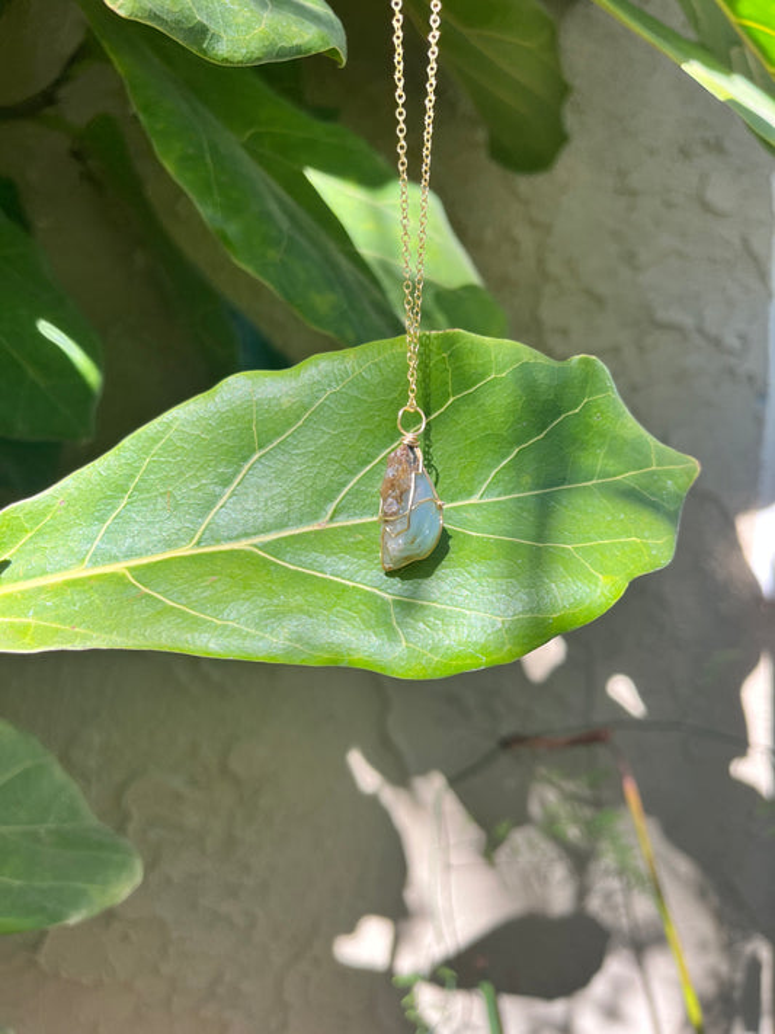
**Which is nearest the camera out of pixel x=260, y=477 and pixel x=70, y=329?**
Pixel x=260, y=477, I think.

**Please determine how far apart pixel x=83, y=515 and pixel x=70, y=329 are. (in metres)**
0.060 m or so.

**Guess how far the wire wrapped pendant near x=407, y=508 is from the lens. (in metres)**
About 0.241 m.

